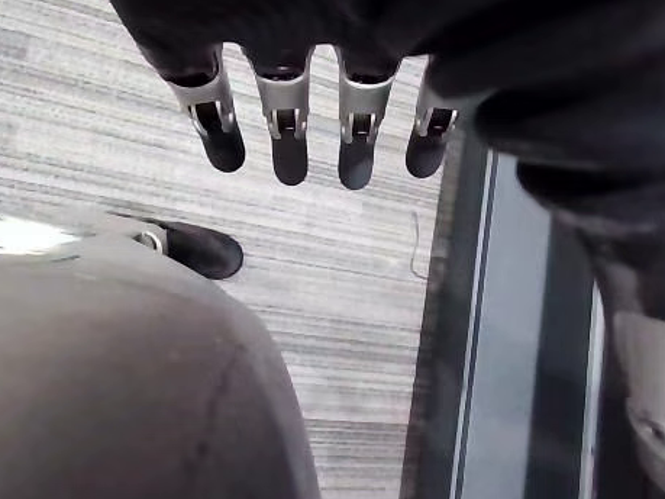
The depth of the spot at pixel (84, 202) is 54.4 centimetres.
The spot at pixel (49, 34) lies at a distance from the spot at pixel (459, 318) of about 61.2 centimetres.
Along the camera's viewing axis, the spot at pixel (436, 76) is 7.6 centimetres out.
